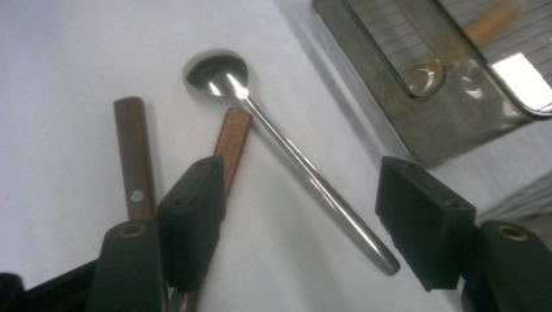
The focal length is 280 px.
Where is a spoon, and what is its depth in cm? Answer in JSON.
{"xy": [219, 74], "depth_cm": 17.8}
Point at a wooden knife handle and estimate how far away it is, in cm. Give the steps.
Pixel: (133, 142)
Endpoints: (122, 160), (150, 156)
Size in the image = √((150 - 122)² + (160 - 156)²) = 28 px
Real size ≈ 1.5 cm
Distance = focal length · real size / size in the image = 280 · 1.5 / 28 = 15.0 cm
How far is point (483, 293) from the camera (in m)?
0.06
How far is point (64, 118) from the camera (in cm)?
17.2
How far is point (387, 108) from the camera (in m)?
0.18
